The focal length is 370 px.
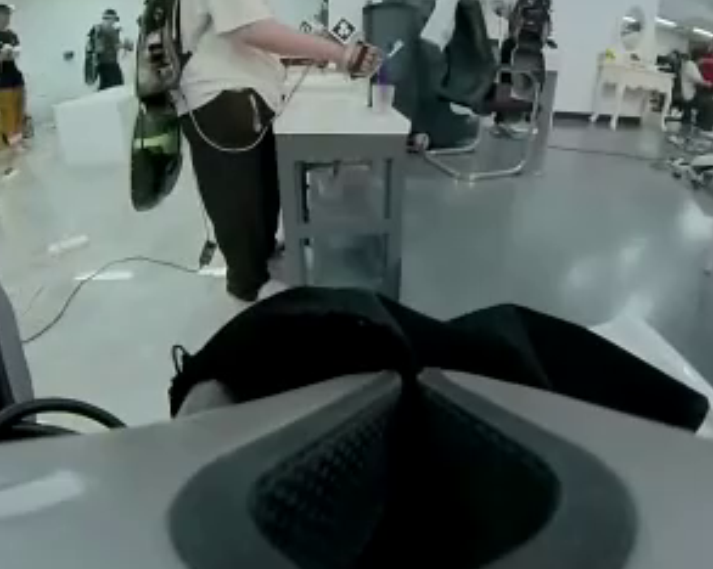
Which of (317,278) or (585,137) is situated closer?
(317,278)

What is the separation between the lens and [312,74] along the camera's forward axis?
1764mm

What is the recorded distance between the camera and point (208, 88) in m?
1.06

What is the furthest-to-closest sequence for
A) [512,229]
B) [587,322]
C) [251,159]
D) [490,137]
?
[490,137] → [512,229] → [251,159] → [587,322]

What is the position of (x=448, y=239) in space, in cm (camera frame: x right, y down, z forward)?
(38.3, -18.0, 149.6)

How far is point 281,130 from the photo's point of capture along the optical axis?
0.99m

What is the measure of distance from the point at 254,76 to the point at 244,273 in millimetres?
779

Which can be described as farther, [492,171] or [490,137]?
[490,137]

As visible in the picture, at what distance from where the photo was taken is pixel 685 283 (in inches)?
43.80

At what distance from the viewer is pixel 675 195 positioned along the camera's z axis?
1.78 meters

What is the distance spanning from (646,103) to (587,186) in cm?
326.0

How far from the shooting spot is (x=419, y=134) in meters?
2.21

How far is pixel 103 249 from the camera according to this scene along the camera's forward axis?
190.0 centimetres

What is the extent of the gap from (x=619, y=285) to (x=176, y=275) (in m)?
1.91

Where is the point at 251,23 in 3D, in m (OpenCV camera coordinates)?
(-0.343, -0.759, 0.915)

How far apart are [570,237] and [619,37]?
3.74 meters

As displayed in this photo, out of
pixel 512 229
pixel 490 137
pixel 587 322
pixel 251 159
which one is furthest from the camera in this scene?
pixel 490 137

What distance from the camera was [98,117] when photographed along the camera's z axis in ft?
9.08

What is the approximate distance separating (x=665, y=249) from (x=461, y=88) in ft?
4.42

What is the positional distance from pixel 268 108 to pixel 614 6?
14.461 feet

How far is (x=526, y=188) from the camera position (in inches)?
75.28

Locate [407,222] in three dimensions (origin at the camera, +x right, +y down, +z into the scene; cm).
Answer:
(22.7, -27.4, 162.4)
